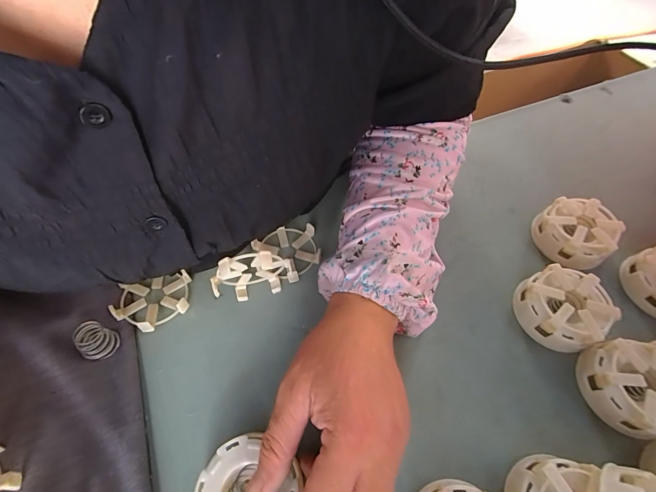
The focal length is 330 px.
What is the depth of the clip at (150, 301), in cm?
28.2
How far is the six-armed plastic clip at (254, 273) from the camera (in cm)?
27.3
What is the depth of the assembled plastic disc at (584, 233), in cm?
31.2
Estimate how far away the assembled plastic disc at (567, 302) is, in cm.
27.5
